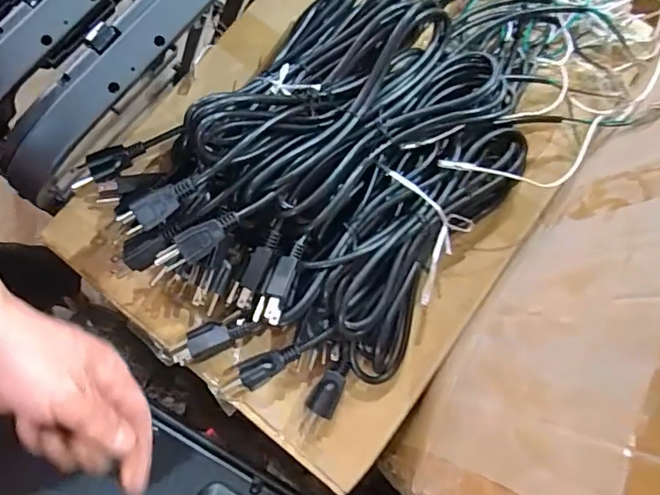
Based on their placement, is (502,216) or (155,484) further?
(502,216)

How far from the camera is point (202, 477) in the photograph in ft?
1.432

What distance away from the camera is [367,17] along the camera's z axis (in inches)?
17.36

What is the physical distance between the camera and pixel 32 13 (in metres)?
0.339

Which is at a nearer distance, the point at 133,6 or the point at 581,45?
the point at 133,6

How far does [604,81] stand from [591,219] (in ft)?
0.631

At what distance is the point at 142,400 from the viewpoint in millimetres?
372

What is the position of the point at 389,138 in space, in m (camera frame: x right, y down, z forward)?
(0.047, -0.093, 0.439)

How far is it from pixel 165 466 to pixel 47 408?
143 millimetres

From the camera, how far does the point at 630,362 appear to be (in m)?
0.292

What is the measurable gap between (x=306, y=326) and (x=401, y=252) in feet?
0.323

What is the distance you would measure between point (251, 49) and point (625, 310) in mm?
368

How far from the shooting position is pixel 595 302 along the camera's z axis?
13.62 inches

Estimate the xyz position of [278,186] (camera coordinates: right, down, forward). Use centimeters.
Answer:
(-4.2, -4.9, 39.8)

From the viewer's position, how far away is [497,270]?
496 mm

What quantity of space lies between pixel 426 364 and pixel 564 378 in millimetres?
150

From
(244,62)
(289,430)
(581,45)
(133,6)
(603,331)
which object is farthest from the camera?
(581,45)

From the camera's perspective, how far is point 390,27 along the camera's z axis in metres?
0.431

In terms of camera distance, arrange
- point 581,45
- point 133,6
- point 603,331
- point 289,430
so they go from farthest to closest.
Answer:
point 581,45, point 289,430, point 133,6, point 603,331

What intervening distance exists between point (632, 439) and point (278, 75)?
333mm

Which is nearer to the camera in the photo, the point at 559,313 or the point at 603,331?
the point at 603,331

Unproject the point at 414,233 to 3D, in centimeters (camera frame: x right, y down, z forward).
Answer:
(6.7, -1.4, 44.4)

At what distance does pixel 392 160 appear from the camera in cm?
47.8
